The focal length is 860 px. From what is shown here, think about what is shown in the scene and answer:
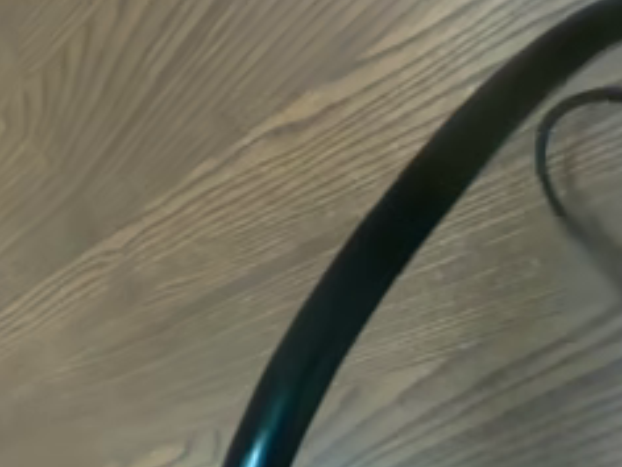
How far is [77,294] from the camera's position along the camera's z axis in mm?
654

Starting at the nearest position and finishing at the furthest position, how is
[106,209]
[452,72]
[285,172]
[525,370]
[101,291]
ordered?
[452,72], [525,370], [285,172], [106,209], [101,291]

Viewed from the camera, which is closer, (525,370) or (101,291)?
(525,370)

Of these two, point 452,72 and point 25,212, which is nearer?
point 452,72

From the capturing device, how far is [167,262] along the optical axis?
58.3 centimetres

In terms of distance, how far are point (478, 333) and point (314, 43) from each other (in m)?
0.177

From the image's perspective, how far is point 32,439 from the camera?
0.775 m

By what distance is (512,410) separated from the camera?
1.556ft

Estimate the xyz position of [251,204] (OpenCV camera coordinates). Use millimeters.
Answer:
(-38, -18, 523)

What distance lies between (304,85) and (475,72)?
0.099m

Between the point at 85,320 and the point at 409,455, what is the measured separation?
280 millimetres

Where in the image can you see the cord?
(441, 204)

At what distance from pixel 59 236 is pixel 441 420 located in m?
0.318

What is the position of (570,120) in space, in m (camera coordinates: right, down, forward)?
(0.116, -0.051, 0.399)

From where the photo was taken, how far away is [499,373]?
47.1 cm

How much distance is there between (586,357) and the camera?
44.0 cm

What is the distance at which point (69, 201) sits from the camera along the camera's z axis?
61.9cm

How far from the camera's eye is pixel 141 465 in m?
0.693
